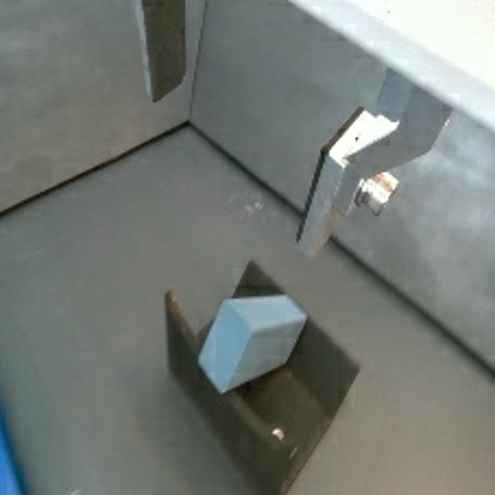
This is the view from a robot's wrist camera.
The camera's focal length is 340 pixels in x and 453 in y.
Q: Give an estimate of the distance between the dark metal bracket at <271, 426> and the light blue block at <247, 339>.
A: Approx. 3.6 inches
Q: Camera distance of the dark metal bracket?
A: Approx. 10.7 inches
